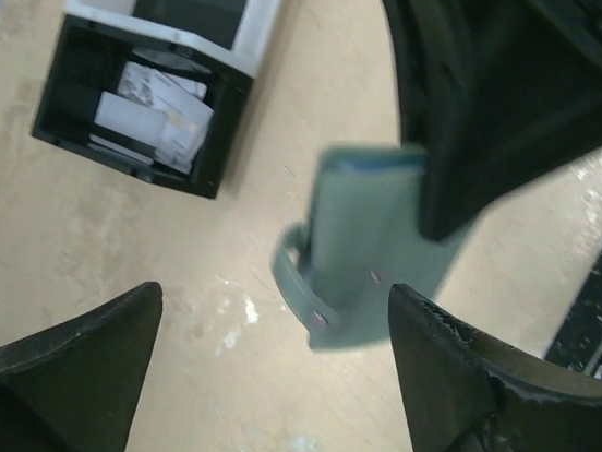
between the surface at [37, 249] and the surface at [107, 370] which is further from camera surface at [37, 249]
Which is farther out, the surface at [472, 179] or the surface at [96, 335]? surface at [472, 179]
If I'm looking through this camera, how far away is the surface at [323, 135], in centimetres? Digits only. 40.5
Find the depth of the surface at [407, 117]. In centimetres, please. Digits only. 14.5
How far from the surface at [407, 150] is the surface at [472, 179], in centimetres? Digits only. 2.4
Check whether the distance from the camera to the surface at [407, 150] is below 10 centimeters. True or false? False
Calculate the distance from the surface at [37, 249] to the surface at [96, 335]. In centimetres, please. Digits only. 47.1
